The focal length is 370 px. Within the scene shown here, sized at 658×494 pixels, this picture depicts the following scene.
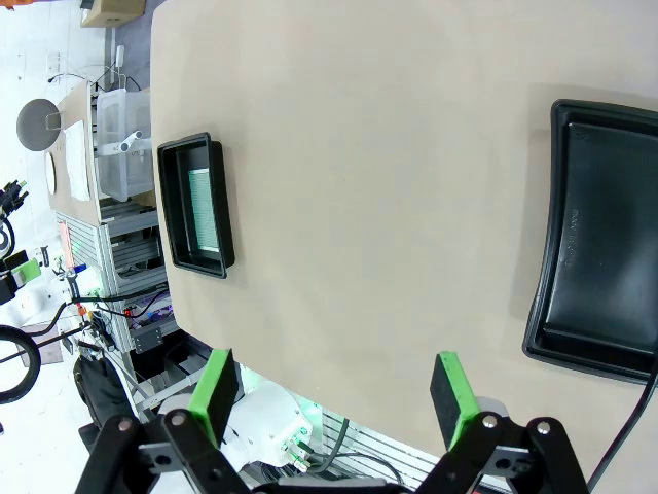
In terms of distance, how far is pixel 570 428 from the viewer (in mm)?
264

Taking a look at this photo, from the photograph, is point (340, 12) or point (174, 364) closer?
point (340, 12)

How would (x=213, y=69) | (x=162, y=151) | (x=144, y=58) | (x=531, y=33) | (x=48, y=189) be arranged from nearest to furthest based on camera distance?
(x=531, y=33) → (x=213, y=69) → (x=162, y=151) → (x=48, y=189) → (x=144, y=58)

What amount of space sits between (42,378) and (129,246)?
136.7cm

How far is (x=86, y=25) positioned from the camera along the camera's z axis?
1.973 meters

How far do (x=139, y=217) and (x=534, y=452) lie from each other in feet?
5.557

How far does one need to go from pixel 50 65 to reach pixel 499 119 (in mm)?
3286

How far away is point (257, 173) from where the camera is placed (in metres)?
0.423

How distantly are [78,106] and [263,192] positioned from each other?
4.339 feet

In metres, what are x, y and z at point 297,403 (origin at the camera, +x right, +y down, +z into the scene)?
(-0.061, 0.295, 0.708)

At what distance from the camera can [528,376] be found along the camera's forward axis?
0.284 m

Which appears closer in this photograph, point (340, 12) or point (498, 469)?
point (498, 469)

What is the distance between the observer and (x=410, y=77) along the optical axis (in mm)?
282

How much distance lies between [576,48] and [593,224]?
0.132 meters

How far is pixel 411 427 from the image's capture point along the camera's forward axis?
0.382 m

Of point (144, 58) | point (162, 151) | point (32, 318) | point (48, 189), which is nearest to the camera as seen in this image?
point (162, 151)

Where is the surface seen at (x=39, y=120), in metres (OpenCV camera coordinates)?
(-1.331, -0.634, 1.245)

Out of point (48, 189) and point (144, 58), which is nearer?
point (48, 189)

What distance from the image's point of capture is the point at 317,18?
316mm

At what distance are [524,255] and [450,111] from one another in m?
0.130

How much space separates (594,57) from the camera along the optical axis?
0.611ft

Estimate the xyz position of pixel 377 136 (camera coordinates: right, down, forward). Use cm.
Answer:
(4.5, -10.9, 31.8)

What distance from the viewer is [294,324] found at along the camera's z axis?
0.453 metres
